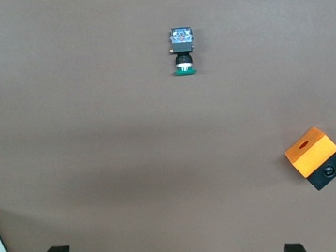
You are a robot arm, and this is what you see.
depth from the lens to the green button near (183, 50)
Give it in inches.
24.3 in

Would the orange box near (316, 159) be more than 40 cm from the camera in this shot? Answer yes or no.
Yes

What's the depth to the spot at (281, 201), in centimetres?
66.7 cm

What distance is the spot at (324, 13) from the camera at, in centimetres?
59.6 cm

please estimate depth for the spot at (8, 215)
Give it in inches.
29.4 in

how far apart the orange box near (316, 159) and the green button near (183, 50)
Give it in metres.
0.285 m

